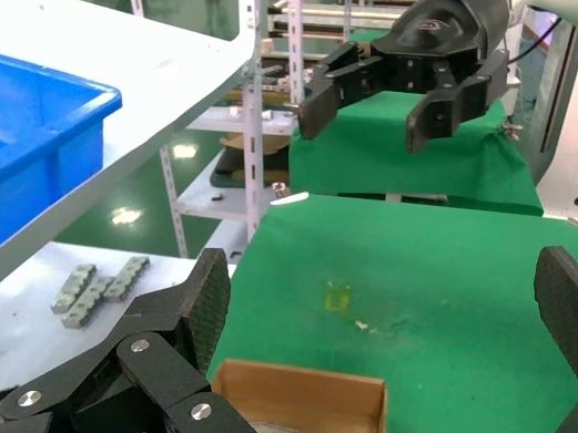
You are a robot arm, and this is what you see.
The mat at (453, 280) appears at a camera distance of 0.70 m.
The Euclidean distance from point (232, 208) to point (508, 157) measures 0.94 m.
Point (174, 121) is at a depth of 0.50 m.
